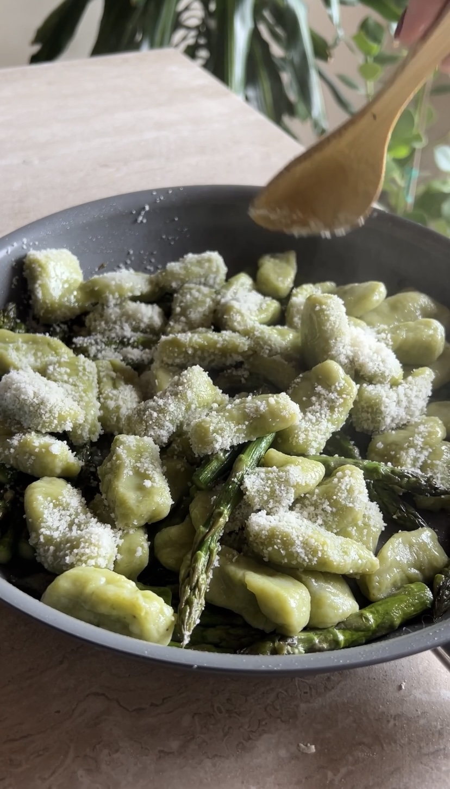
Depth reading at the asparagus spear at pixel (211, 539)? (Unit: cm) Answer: Roughly 42.8 cm from the viewpoint.
